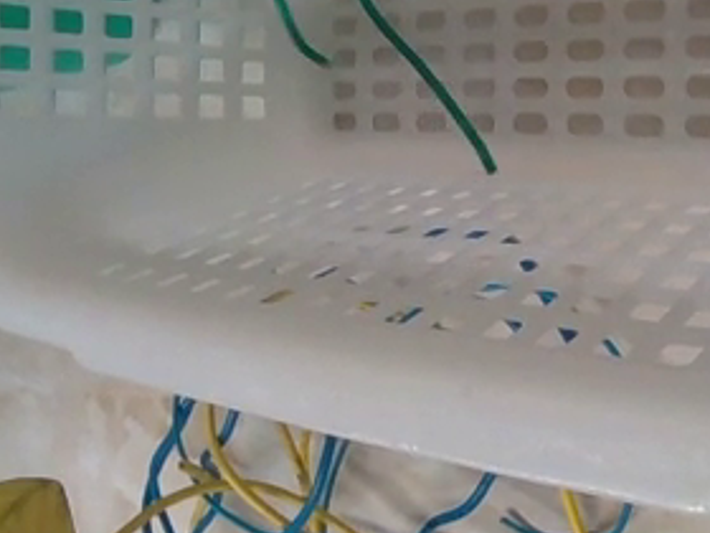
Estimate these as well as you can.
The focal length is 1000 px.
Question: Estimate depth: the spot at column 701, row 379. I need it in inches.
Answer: 5.5 inches

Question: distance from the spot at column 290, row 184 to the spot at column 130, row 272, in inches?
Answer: 2.9 inches

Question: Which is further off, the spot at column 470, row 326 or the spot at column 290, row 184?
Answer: the spot at column 290, row 184

